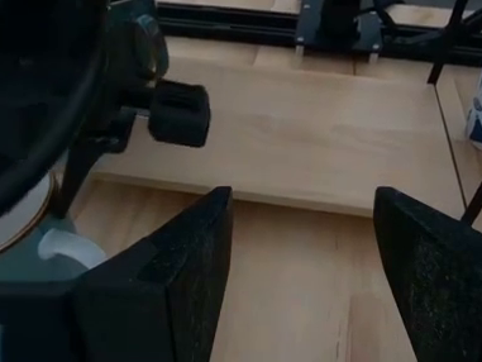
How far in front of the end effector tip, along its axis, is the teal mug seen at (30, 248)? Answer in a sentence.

The along-axis distance from the fingertips to the teal mug seen at (30, 248) works out to 4.3 in.

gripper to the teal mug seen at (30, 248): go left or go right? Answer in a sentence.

For alignment with the teal mug seen at (30, 248), the direction of travel is left.

